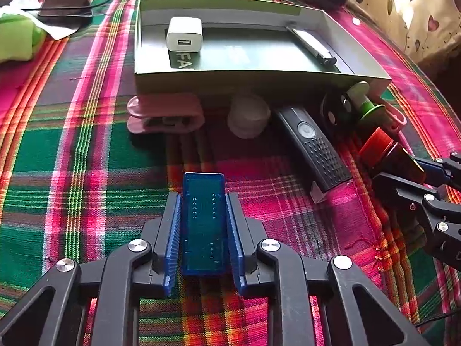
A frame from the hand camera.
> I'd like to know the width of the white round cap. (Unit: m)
About 0.027 m
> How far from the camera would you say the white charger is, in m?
About 0.202 m
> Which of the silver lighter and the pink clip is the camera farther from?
The silver lighter
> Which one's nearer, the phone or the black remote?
The black remote
